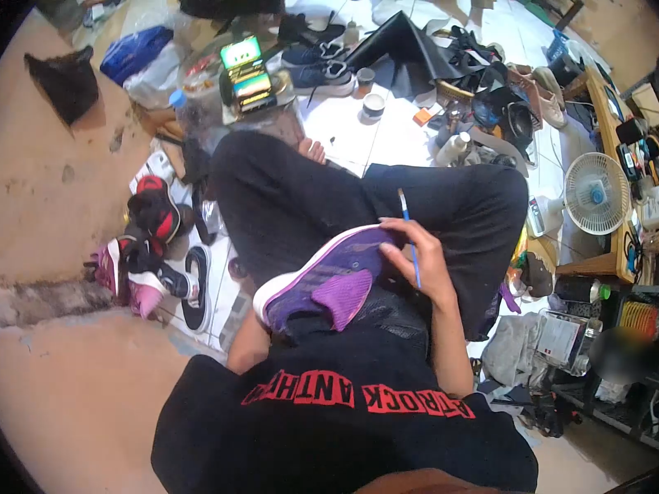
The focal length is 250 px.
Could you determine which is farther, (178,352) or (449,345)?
(178,352)

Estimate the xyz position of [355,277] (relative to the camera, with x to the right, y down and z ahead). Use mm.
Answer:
(38, 46, 375)

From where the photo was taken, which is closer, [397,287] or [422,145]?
[397,287]

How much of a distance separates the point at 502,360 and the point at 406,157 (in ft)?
2.205

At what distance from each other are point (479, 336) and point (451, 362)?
0.712 feet

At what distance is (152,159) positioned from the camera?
65.8 cm

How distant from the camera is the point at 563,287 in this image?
0.565 metres

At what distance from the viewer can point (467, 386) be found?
1.247 ft

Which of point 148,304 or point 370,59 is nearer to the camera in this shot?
point 148,304

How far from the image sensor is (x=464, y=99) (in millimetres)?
581

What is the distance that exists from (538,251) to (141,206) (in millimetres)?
1121

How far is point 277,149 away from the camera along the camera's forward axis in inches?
13.20

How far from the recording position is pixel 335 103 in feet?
2.250

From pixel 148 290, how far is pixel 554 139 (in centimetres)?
142.8

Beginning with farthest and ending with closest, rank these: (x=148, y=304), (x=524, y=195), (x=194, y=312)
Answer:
(x=194, y=312) → (x=148, y=304) → (x=524, y=195)

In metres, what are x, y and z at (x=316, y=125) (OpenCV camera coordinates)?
(-0.042, -0.359, 0.686)

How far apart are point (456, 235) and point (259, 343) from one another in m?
0.414

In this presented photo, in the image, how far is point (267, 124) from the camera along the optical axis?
0.502 meters

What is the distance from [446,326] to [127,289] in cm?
79.1

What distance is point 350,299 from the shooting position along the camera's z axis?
36.0cm

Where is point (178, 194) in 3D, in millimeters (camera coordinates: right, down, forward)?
(-490, -168, 701)

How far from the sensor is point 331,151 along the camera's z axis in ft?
2.230

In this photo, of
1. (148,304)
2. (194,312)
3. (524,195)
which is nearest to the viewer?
(524,195)
